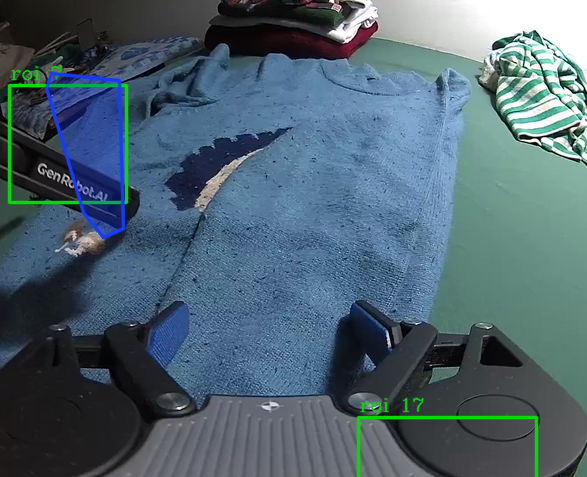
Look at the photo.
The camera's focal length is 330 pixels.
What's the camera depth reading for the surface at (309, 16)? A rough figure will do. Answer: 41 cm.
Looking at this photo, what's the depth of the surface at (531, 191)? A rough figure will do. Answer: 25 cm.
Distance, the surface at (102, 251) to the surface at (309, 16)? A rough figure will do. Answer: 43 cm.
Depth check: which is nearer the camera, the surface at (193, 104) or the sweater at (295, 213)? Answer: The sweater at (295, 213).
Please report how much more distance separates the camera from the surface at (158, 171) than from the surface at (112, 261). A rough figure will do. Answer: 7 cm.
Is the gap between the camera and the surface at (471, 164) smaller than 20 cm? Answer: Nope.
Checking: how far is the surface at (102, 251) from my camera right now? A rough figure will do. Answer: 20 cm.
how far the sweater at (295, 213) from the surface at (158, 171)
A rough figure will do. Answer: 14 cm.
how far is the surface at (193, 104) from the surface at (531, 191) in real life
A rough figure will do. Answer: 37 cm.
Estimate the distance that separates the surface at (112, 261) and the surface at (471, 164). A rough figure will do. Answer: 32 cm.
